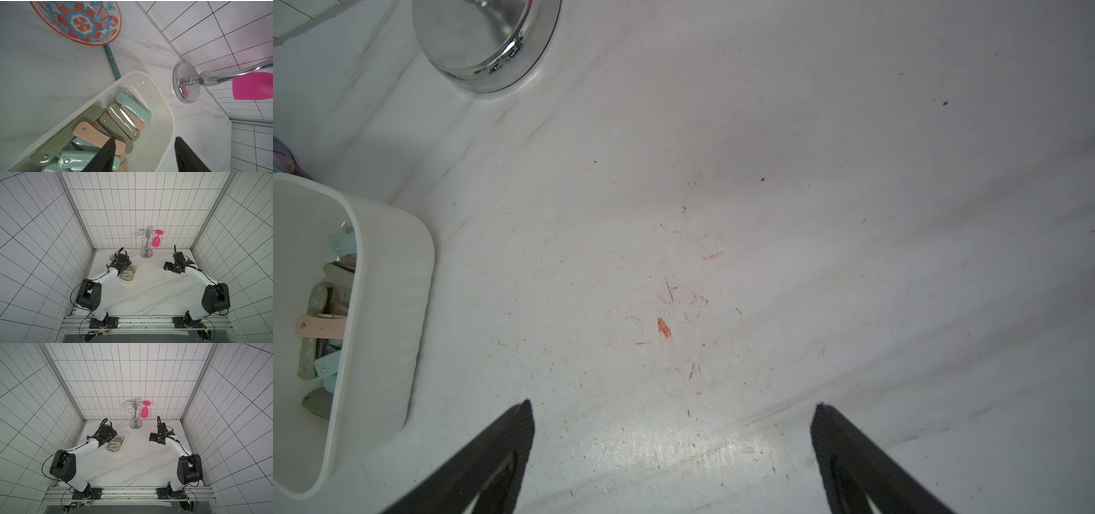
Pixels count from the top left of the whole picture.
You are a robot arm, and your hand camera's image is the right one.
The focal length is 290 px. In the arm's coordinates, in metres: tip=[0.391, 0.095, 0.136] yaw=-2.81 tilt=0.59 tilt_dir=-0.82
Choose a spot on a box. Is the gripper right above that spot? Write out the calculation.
Box: at (384, 289)
Spot straight below the gripper: (716, 344)
Offset right in the image ≈ -0.267 m
Offset up in the image ≈ 0.034 m
Image right, in the arm's axes = (cos(yaw), sin(yaw)) = (cos(-2.81), sin(-2.81)) = (-0.946, -0.326)
Image up, in the arm's axes = (-sin(yaw), cos(yaw)) = (0.326, -0.946)
Move = offset right * image right + offset up * image up = -0.267 * (-0.946, -0.326) + 0.034 * (0.326, -0.946) = (0.264, 0.055) m
Target = tip + move = (0.391, 0.095) + (0.264, 0.055) = (0.655, 0.150) m
Length of the move = sqrt(0.264^2 + 0.055^2) = 0.270 m
Lined up (within 0.02 m)? 0.270 >= 0.02, so no
